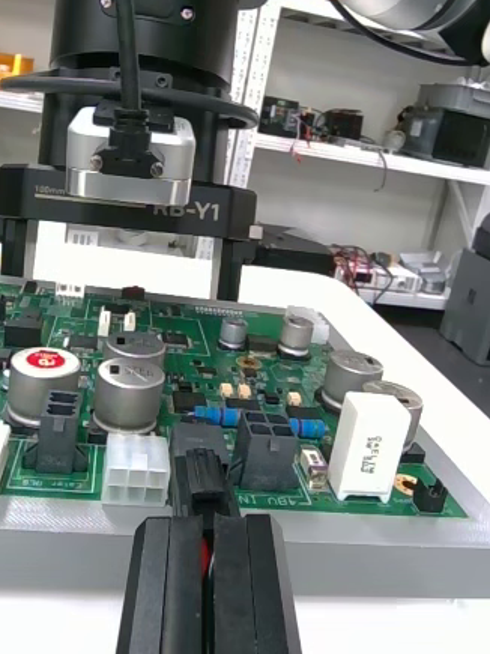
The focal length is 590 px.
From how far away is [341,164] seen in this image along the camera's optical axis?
295.0 cm

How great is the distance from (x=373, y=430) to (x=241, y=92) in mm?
2218

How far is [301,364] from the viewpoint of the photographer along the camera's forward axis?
0.234 metres

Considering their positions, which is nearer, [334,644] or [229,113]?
[229,113]

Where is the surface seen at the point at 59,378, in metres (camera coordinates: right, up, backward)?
(-0.050, -0.013, -0.158)

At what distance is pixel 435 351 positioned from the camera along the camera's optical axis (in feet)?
9.082

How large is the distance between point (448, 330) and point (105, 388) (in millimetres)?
2959

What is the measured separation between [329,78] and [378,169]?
1.704 ft

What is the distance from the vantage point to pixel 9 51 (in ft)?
8.059

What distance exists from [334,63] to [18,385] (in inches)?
119.36

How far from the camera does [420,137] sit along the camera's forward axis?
2.864 m

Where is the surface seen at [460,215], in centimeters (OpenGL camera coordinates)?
(113.4, 59.0, -309.9)

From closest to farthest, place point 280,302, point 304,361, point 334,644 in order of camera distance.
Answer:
point 304,361
point 334,644
point 280,302

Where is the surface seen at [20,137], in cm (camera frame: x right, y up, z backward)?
(-99.0, 83.4, -248.8)

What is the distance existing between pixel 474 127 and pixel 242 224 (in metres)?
2.900

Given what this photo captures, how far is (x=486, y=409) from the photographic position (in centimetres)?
226.6

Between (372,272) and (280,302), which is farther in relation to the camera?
(372,272)

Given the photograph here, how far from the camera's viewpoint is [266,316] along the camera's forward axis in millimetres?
276

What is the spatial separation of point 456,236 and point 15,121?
227.0 cm

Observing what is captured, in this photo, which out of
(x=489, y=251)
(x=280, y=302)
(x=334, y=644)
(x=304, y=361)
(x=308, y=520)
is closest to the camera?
(x=308, y=520)

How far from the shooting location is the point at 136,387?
0.532 feet

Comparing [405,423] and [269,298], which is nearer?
[405,423]

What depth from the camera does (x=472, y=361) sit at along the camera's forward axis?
2.754m
